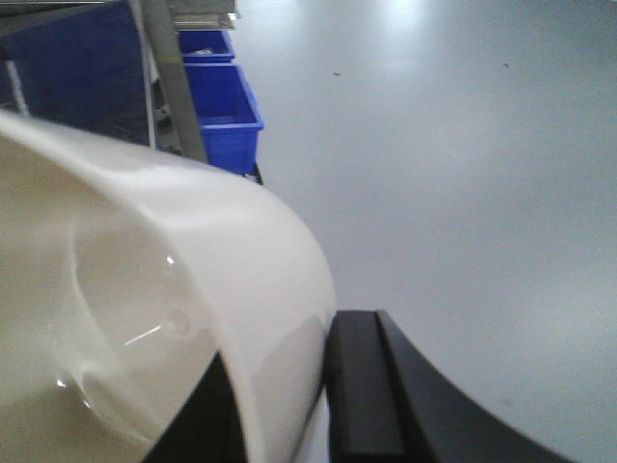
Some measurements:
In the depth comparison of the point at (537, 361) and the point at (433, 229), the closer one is the point at (537, 361).
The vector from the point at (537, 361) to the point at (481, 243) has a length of 0.370 m.
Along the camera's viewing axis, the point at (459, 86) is 1.966 m out.
